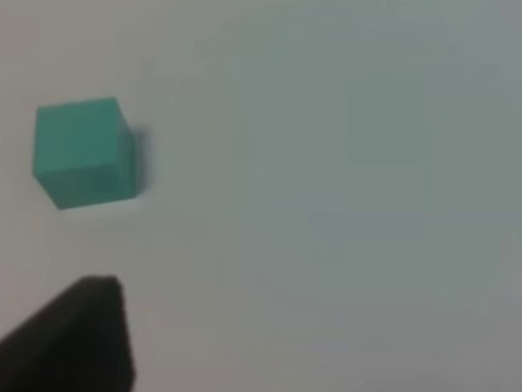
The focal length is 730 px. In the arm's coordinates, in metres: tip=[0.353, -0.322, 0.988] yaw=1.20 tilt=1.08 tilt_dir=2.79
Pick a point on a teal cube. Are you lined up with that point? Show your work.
Teal cube: pixel (80, 151)
Going straight down, the gripper lands: below the picture
Error right in the picture ≈ -0.137 m
Error up in the picture ≈ 0.173 m
Picture right, in the arm's axes = (cos(yaw), sin(yaw)) = (cos(1.20), sin(1.20)) = (0.362, 0.932)
Picture up, in the arm's axes = (-sin(yaw), cos(yaw)) = (-0.932, 0.362)
Move = error right × picture right + error up × picture up = -0.137 × (0.362, 0.932) + 0.173 × (-0.932, 0.362) = (-0.211, -0.065) m
Target = tip + move = (0.353, -0.322) + (-0.211, -0.065) = (0.142, -0.387) m
Length of the move = √((-0.211)² + (-0.065)²) = 0.221 m
Lined up (within 0.02 m)? 0.221 ≥ 0.02, so no
